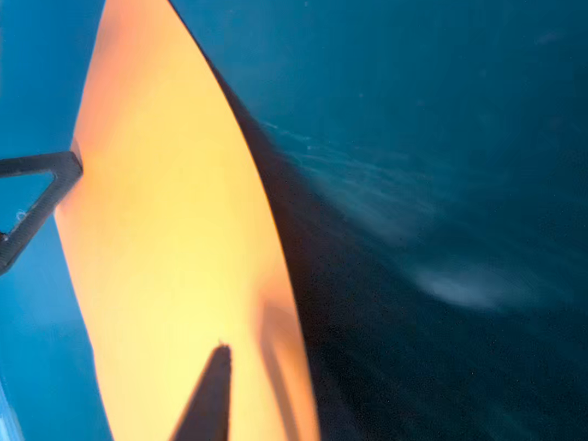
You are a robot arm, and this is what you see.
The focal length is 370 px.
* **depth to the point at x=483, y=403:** 7.5 cm
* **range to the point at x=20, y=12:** 25.2 cm
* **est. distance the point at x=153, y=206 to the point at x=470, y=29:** 12.4 cm
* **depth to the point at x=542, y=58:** 5.6 cm
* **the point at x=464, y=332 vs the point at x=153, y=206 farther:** The point at x=153, y=206
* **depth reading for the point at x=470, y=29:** 6.1 cm
